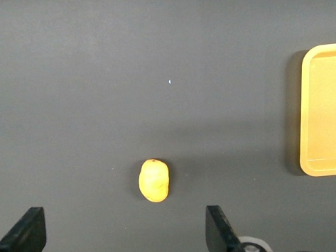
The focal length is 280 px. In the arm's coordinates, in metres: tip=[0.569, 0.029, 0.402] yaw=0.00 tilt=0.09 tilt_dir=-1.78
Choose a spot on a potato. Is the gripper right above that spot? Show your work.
Potato: pixel (155, 179)
Spot straight below the gripper: (142, 115)
Offset right in the picture ≈ 0.024 m
Offset up in the picture ≈ -0.121 m
Picture right, in the arm's axes = (cos(yaw), sin(yaw)) = (cos(0.00), sin(0.00)) = (1.000, 0.000)
Picture up, in the arm's axes = (-sin(yaw), cos(yaw)) = (0.000, 1.000)
Move = offset right · picture right + offset up · picture up = 0.024 · (1.000, 0.000) + (-0.121) · (0.000, 1.000) = (0.024, -0.121) m
Goal = tip + move = (0.569, 0.029) + (0.024, -0.121) = (0.593, -0.092) m
Length of the move = √(0.024² + (-0.121)²) = 0.123 m
Lined up (within 0.02 m)? 0.123 ≥ 0.02, so no
